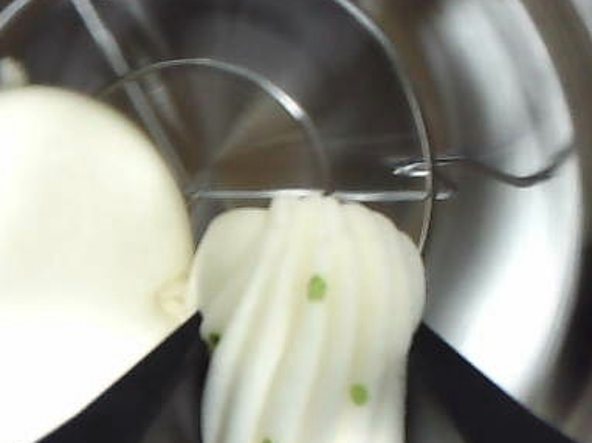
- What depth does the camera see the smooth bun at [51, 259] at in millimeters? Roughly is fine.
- Roughly 172 mm
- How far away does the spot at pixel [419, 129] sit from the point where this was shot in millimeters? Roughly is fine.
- Roughly 229 mm
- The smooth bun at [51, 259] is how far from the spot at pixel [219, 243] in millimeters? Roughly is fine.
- Roughly 68 mm
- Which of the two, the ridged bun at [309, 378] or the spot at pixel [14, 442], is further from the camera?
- The spot at pixel [14, 442]
